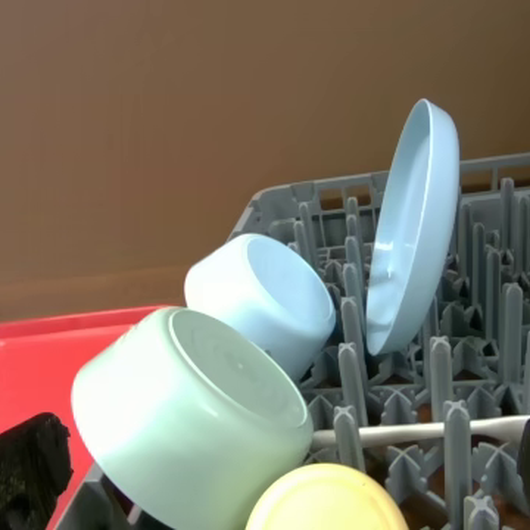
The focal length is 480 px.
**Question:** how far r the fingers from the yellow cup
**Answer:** 90 mm.

